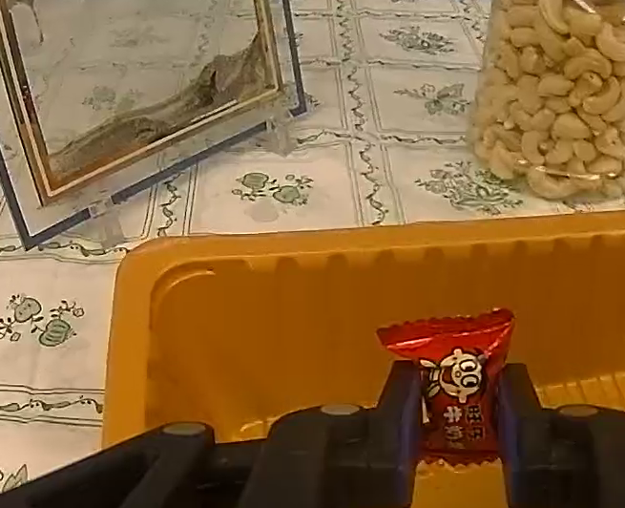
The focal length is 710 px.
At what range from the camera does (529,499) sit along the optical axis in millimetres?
94

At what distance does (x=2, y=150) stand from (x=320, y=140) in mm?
173

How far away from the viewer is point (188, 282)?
22.2 centimetres

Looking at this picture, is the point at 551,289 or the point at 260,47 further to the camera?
the point at 260,47

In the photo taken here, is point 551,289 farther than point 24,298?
No

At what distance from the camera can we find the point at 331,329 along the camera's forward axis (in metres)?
0.237

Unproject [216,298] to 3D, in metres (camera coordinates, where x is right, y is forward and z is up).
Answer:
(-0.031, 0.226, -0.014)

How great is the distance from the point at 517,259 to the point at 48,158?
0.659 ft

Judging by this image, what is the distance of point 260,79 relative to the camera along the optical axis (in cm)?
36.4

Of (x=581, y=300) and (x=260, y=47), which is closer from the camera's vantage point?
(x=581, y=300)

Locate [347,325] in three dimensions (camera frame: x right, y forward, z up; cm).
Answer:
(1.1, 23.7, -2.3)

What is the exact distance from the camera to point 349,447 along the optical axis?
0.101 meters

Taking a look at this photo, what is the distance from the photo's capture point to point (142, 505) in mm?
78

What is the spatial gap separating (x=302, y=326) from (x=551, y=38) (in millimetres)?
181

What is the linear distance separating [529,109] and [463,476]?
187 mm

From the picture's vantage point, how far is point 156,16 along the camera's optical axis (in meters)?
0.316

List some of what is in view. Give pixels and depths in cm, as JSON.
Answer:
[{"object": "small red candy", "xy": [452, 393], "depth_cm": 14.6}, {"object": "orange plastic tray", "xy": [253, 289], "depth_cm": 22.6}]

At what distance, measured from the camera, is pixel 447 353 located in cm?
15.2
